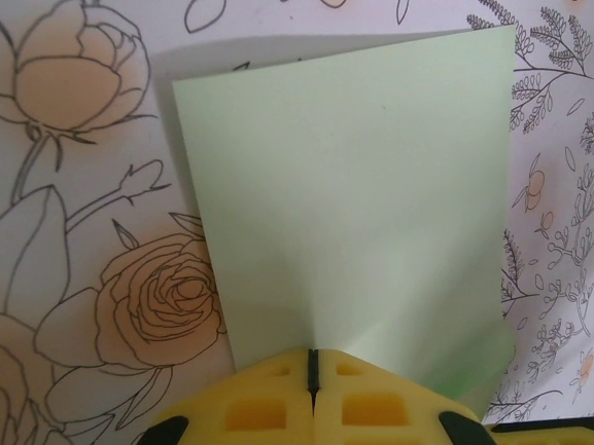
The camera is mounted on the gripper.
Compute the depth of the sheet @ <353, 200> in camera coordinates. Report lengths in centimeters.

8.9

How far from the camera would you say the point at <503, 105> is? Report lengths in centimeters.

11.0

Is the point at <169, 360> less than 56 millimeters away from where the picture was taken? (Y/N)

N.

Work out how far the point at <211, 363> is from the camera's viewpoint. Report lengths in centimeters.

8.1

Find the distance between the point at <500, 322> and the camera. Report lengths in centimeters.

14.3

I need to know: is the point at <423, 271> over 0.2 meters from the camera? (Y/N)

N.

